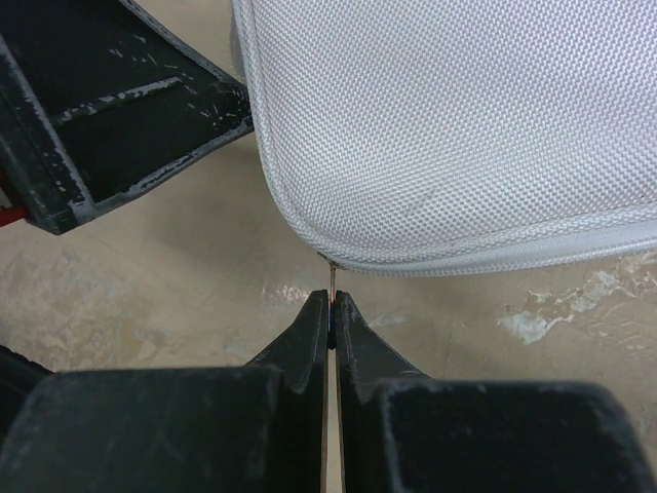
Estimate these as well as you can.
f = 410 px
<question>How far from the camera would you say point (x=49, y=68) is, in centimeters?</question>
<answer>About 9.6 cm.</answer>
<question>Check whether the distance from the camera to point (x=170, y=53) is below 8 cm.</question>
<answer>no</answer>
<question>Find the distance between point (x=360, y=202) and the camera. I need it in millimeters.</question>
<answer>Roughly 125 mm.</answer>
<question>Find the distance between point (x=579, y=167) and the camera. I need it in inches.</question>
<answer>That's 4.4 in.</answer>
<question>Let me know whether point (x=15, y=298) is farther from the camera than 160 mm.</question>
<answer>yes</answer>
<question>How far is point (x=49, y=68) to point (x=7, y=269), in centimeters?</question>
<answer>My estimate is 25.7 cm.</answer>
